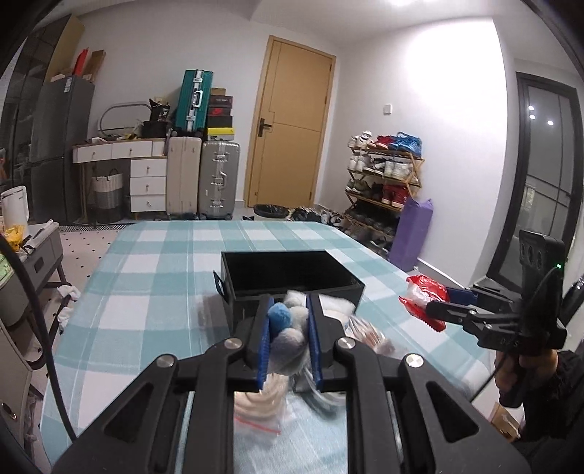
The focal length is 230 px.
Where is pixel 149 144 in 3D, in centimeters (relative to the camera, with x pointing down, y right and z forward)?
(-83.0, -119.2, 148.1)

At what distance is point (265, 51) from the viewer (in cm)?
184.7

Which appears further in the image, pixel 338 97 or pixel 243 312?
pixel 338 97

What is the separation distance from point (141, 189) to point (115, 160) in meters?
0.56

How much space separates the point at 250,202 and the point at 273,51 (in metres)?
1.88

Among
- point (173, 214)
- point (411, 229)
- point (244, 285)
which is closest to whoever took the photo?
point (244, 285)

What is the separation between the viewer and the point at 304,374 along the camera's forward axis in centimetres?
19.6

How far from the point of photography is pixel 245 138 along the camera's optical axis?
224.6 centimetres

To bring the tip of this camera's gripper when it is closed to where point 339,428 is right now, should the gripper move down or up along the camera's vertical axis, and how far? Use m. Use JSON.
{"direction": "down", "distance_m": 0.144}

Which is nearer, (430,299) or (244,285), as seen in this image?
(430,299)

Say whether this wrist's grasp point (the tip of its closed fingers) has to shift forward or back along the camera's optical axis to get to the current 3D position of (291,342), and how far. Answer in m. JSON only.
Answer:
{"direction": "back", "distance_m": 0.035}

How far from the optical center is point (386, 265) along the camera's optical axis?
54.8 centimetres

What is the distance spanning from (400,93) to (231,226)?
1983 mm

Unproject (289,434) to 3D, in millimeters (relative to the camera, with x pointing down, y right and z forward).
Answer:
(174, -1, 149)

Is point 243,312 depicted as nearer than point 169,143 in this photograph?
Yes

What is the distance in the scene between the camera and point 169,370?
0.06 metres

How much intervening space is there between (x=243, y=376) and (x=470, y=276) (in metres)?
1.71

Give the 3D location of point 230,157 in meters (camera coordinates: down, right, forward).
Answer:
(-0.745, -0.523, 1.813)

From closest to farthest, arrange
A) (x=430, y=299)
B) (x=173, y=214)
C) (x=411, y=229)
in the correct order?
(x=430, y=299) → (x=411, y=229) → (x=173, y=214)

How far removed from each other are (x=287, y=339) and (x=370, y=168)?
1.83 meters

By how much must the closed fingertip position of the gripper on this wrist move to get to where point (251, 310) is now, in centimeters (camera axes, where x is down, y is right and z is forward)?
(3.7, -4.2, 9.9)

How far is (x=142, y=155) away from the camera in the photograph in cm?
148.7

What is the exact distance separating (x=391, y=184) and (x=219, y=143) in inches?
57.51

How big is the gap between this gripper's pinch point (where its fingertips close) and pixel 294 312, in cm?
2.1

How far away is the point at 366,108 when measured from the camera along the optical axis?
1969 mm

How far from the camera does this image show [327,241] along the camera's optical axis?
64.3cm

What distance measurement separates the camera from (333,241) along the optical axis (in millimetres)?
660
